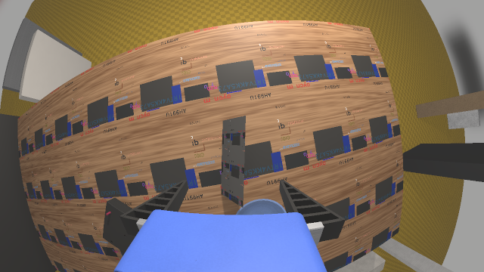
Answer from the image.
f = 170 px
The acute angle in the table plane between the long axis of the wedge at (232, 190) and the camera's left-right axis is 88°.
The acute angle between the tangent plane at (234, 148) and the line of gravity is 28°.
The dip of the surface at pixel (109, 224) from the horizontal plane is 0°.
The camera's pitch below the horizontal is 86°.
